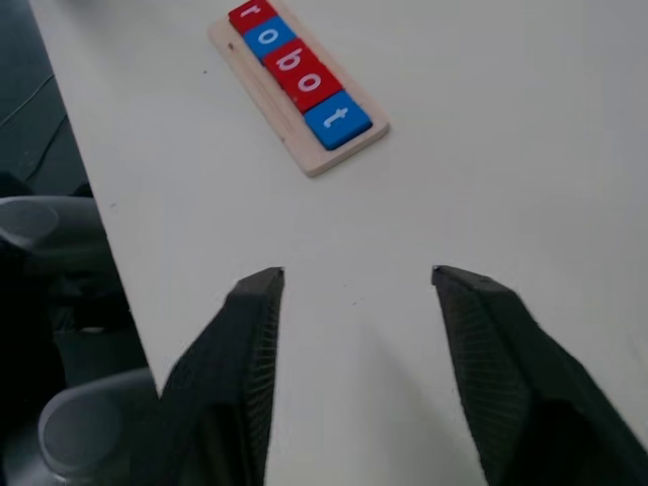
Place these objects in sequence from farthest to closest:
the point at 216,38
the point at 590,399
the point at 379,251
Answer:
the point at 216,38 → the point at 379,251 → the point at 590,399

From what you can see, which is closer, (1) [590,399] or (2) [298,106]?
(1) [590,399]

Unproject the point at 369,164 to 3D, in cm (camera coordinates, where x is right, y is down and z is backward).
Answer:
(2.8, -4.3, -22.0)

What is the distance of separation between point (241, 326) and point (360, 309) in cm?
12.0

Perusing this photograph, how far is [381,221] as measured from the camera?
206 millimetres

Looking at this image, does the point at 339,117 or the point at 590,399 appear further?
the point at 339,117

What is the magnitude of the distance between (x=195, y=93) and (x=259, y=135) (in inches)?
2.64

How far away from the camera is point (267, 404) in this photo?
0.247 ft

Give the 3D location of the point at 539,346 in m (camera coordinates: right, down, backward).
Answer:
(0.036, 0.017, -0.066)

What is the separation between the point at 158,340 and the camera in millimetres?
210

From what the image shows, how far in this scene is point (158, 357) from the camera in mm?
207

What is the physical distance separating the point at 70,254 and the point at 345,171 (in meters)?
0.410

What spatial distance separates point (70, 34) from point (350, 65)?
24.9 centimetres

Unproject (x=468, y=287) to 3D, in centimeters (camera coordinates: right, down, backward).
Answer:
(3.1, 0.9, -8.2)

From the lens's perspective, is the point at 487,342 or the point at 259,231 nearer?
the point at 487,342

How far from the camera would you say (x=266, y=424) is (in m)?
0.074

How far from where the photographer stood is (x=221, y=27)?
0.914ft

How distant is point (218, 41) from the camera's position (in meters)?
0.275

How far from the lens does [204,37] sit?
0.295 m

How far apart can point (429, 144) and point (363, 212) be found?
5.3 centimetres

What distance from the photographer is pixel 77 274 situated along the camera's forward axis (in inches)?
19.71

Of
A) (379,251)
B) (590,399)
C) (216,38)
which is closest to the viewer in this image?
(590,399)

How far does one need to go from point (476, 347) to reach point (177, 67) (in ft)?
0.956
